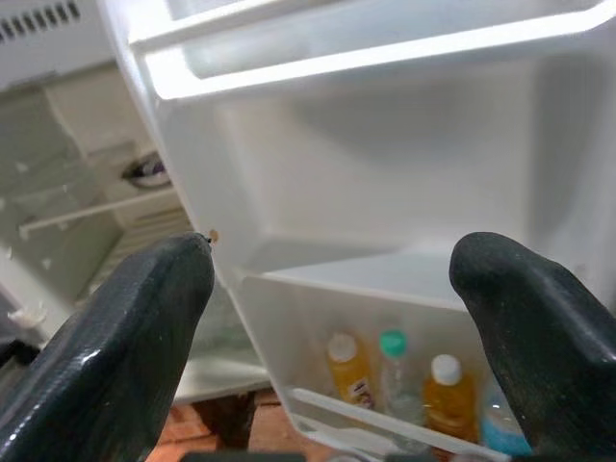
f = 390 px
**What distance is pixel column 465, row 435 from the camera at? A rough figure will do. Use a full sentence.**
The range from the camera to pixel column 465, row 435 is 45 centimetres.

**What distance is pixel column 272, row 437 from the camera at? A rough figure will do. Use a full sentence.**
The range from the camera to pixel column 272, row 437 is 73 centimetres.

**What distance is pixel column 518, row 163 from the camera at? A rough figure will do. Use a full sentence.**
The range from the camera to pixel column 518, row 163 is 30 centimetres.

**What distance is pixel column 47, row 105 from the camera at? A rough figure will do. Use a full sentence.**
The range from the camera to pixel column 47, row 105 is 79 centimetres.

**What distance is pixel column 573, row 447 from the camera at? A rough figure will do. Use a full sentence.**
The range from the camera to pixel column 573, row 447 is 6 centimetres.

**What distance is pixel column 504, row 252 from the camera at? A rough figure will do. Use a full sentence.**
The range from the camera to pixel column 504, row 252 is 8 centimetres.

